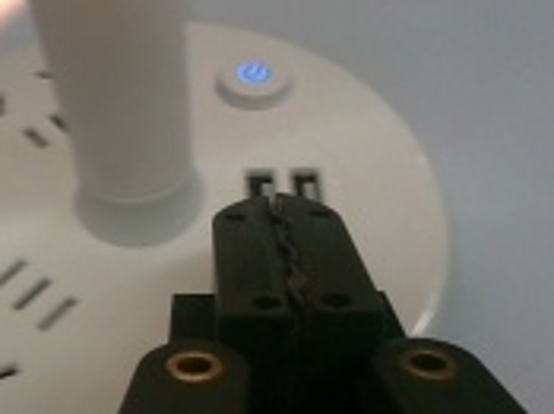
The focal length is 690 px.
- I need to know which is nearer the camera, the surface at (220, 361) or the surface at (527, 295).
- The surface at (220, 361)
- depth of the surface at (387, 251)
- 0.125 metres
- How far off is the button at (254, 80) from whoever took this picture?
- 0.149 metres
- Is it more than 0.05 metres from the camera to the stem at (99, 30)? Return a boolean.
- True
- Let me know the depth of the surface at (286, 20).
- 0.219 metres
